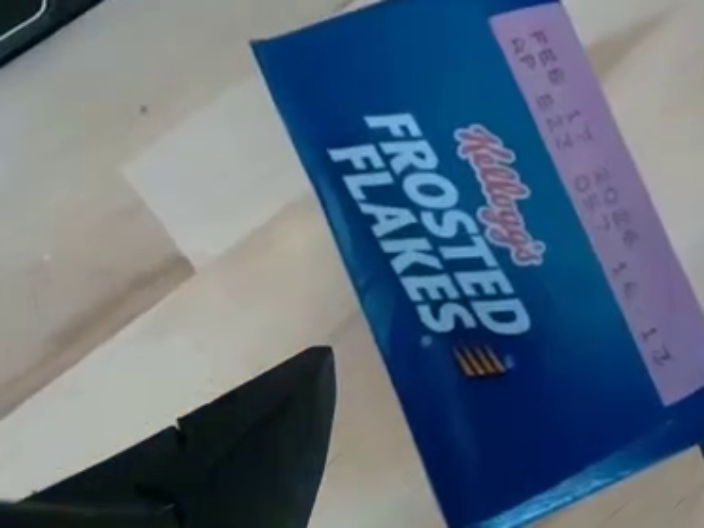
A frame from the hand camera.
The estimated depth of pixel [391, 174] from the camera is 3 inches.
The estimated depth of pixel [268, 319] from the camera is 8 inches.
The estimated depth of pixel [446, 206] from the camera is 3 inches.
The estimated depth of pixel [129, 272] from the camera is 8 inches.
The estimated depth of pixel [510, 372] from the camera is 3 inches.
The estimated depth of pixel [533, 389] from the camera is 3 inches.
